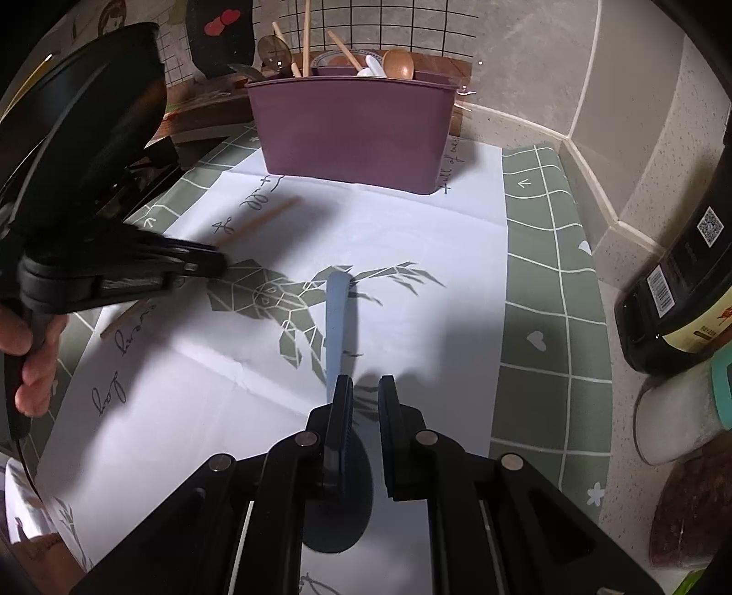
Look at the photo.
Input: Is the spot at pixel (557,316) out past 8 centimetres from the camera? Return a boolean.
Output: True
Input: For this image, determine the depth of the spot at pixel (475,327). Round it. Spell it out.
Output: Sixteen centimetres
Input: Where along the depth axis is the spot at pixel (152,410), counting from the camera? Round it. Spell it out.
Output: Thirteen centimetres
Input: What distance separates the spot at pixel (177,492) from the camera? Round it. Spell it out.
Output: Five centimetres
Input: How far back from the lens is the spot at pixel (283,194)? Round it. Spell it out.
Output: Twenty-four centimetres
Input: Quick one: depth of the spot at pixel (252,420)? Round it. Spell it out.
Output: Thirteen centimetres
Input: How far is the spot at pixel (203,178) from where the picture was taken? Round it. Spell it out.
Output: Twenty-five centimetres
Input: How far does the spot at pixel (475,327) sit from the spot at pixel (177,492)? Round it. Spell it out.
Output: Seventeen centimetres
